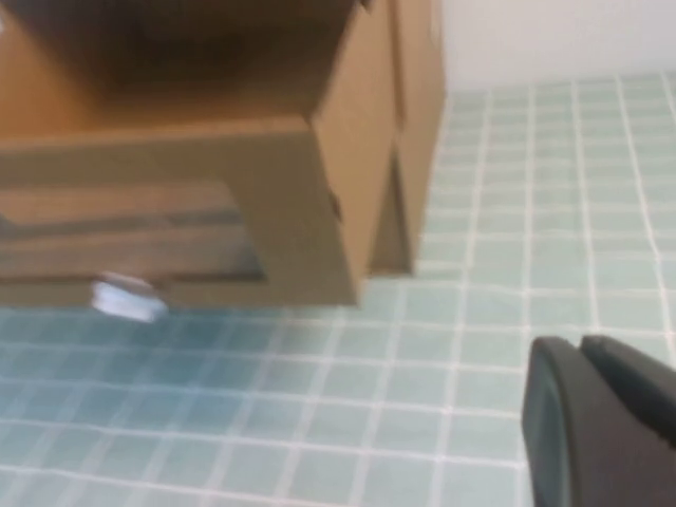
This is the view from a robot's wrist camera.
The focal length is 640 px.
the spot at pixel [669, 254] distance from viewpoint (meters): 0.505
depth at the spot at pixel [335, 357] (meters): 0.486
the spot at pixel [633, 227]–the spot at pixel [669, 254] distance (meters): 0.041
